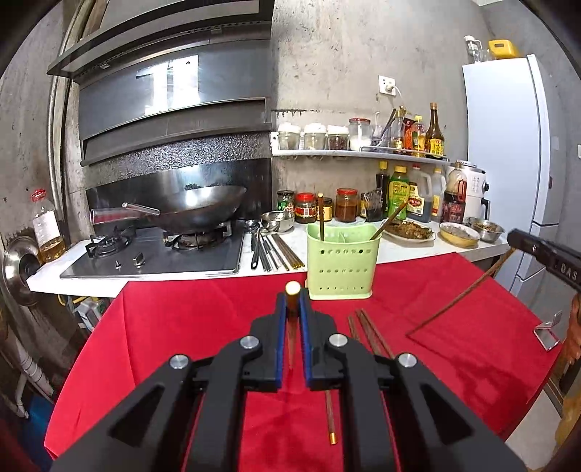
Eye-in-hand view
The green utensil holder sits 40.9 centimetres from the camera.
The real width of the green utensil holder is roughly 13.4 centimetres.
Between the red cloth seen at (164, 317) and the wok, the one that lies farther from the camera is the wok.
